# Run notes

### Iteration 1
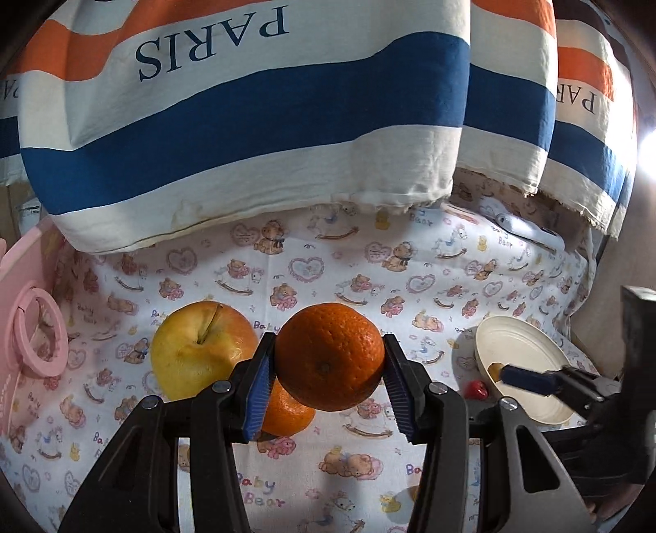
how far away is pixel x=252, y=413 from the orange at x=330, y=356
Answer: Roughly 37mm

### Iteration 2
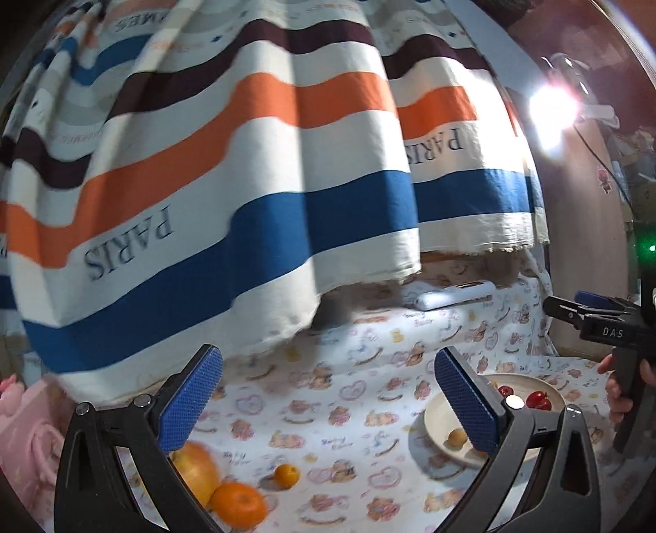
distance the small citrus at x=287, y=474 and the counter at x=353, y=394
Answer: Roughly 137mm
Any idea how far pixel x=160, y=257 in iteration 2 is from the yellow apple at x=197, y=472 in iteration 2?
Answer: Roughly 212mm
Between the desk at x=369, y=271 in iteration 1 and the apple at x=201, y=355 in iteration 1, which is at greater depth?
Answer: The desk
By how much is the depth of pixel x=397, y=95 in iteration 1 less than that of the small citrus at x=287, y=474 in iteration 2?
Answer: 81mm
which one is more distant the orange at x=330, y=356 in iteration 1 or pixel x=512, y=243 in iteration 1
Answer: Pixel x=512, y=243 in iteration 1
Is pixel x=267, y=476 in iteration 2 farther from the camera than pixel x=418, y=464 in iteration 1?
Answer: Yes
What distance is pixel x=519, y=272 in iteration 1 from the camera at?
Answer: Roughly 287mm
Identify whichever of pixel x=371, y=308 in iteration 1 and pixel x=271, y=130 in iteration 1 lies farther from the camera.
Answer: Pixel x=371, y=308 in iteration 1
